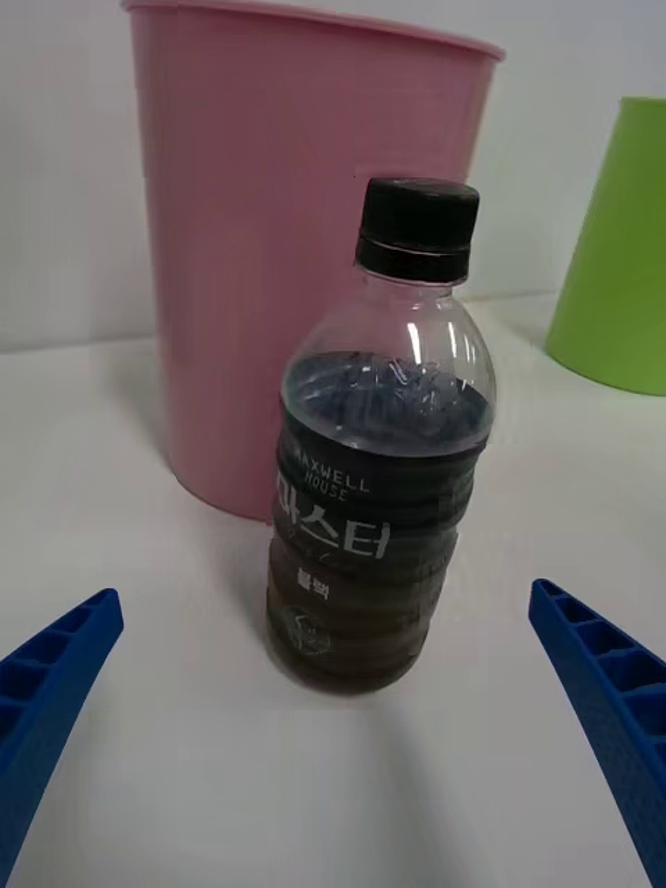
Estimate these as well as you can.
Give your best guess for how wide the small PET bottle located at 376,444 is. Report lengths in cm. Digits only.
6.3
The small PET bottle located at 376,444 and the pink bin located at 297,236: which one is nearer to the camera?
small PET bottle
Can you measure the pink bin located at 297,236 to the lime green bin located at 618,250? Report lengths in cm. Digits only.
36.4
